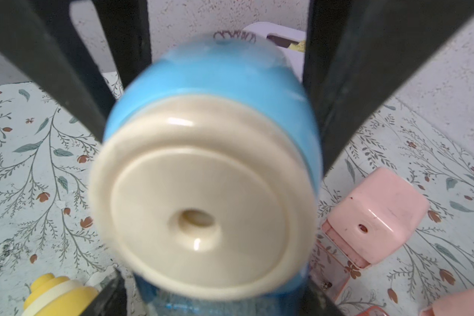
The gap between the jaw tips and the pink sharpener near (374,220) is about 0.179m.
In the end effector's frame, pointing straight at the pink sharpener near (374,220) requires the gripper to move down.
